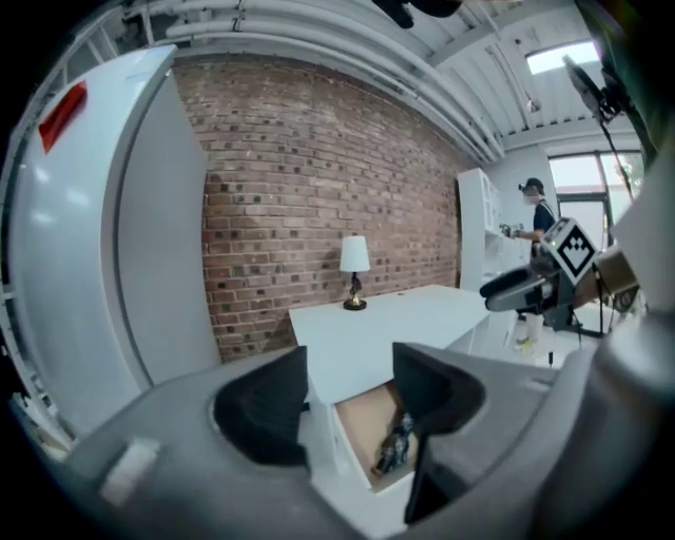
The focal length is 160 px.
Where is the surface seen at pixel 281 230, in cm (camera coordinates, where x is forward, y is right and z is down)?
(74.8, -31.1, -17.8)

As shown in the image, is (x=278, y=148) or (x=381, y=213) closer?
(x=278, y=148)

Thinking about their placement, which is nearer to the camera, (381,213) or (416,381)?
(416,381)

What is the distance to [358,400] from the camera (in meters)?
0.463

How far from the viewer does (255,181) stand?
66.6 cm

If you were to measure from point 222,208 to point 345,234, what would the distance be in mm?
654

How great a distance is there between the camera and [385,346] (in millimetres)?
480

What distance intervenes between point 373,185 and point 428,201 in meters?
0.597

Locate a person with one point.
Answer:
(539, 212)

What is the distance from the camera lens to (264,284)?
2.399ft

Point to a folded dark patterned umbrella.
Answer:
(397,447)

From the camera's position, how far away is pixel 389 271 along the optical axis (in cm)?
108.1

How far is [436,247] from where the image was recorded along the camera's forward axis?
51.62 inches

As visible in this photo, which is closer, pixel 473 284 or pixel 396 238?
pixel 396 238

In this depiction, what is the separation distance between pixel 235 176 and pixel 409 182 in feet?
3.814

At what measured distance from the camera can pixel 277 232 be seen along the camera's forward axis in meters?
0.742

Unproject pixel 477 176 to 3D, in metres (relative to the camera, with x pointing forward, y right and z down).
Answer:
(1.163, 1.308, -0.880)

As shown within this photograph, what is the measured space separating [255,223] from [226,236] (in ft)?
0.504

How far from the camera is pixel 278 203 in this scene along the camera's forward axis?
0.728 meters
